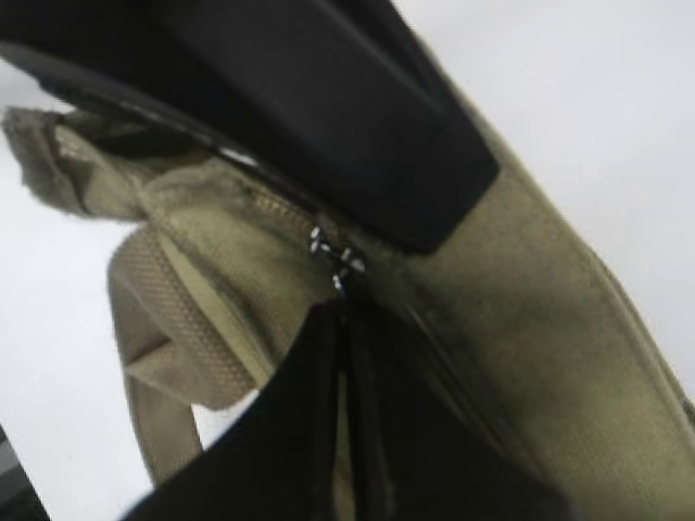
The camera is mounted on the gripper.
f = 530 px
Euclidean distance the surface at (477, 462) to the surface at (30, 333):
33.2 centimeters.
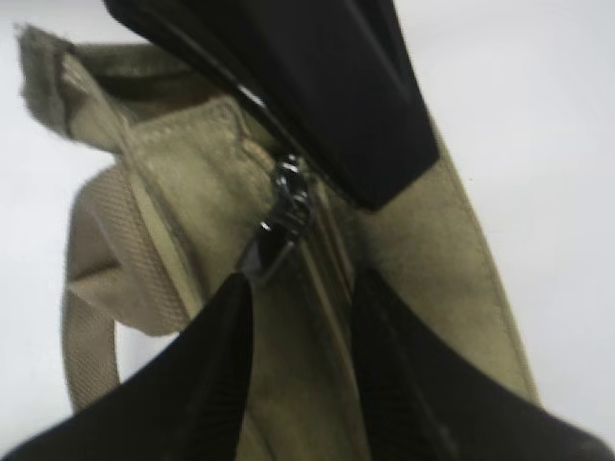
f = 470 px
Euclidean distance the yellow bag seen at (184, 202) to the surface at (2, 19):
30.9 centimeters.
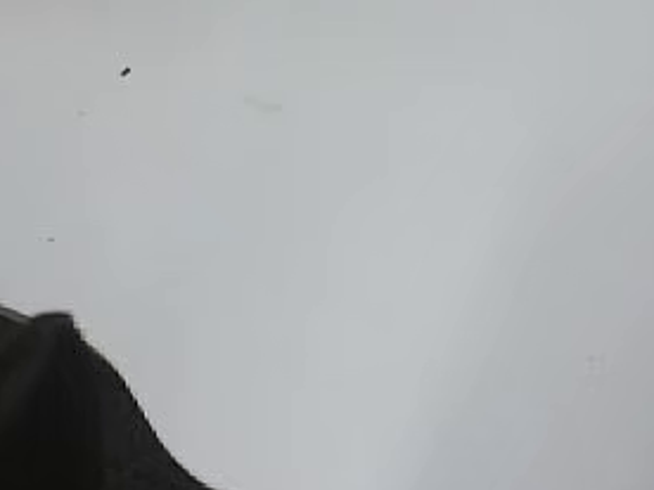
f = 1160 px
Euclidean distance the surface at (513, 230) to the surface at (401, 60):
6.9 centimeters.
